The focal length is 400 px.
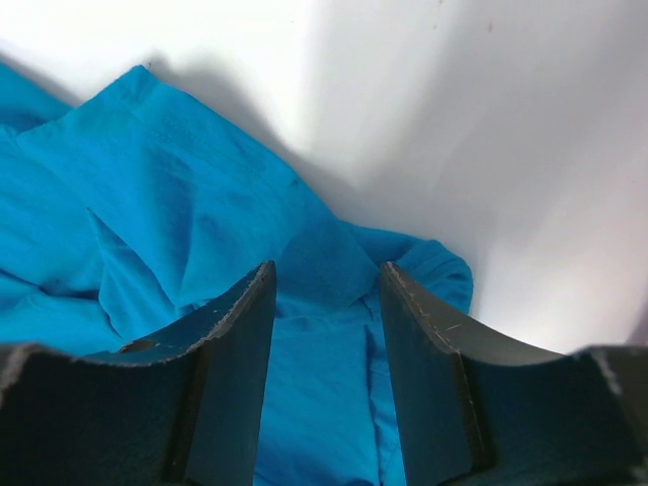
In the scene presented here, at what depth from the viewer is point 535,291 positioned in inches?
6.35

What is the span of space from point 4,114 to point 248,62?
151 mm

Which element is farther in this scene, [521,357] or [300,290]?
[300,290]

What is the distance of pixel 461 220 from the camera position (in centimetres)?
16.3

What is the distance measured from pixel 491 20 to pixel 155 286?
0.193 m

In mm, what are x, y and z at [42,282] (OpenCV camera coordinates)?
(-200, 26, 274)

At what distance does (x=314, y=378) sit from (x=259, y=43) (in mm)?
165

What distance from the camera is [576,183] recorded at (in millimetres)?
144

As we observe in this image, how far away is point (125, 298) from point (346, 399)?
13.7 cm

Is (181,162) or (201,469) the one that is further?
(181,162)

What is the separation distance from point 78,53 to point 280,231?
14.4 centimetres

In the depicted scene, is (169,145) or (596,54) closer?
(596,54)

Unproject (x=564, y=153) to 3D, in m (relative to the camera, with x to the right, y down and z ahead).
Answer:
(0.086, -0.033, 0.142)

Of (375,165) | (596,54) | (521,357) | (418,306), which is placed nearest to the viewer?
(521,357)

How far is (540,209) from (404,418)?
9.7cm

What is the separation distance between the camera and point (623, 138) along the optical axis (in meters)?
0.135

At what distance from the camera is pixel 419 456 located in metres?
0.091

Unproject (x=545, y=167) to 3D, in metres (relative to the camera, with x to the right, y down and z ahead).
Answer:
(0.081, -0.029, 0.146)

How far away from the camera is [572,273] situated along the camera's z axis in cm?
15.4

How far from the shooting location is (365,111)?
16.2 centimetres

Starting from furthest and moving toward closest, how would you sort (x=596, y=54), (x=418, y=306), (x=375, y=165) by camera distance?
(x=375, y=165) > (x=596, y=54) > (x=418, y=306)

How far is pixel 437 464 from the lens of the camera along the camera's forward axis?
77 mm

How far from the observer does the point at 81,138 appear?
174 mm
